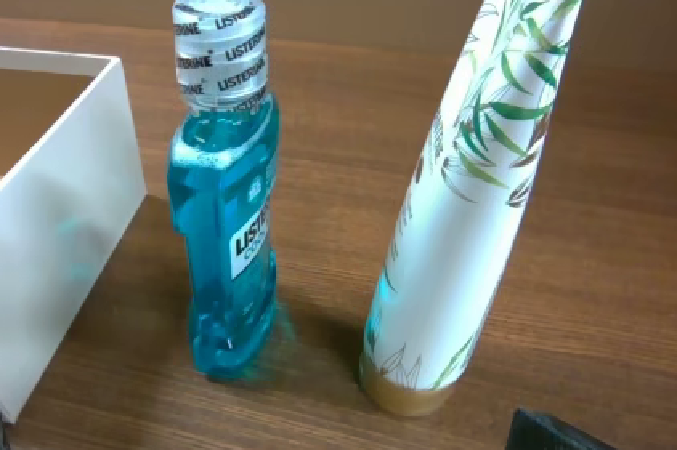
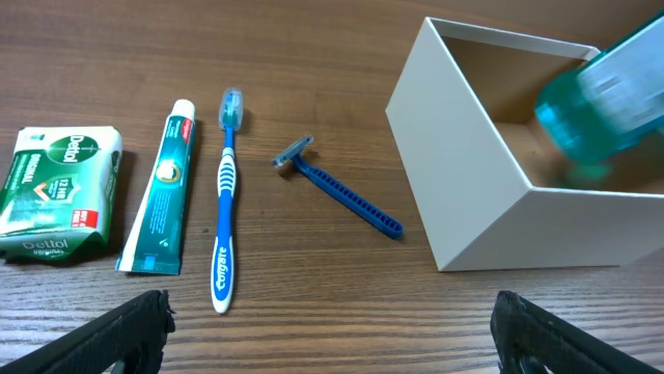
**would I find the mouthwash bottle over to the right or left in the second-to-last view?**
left

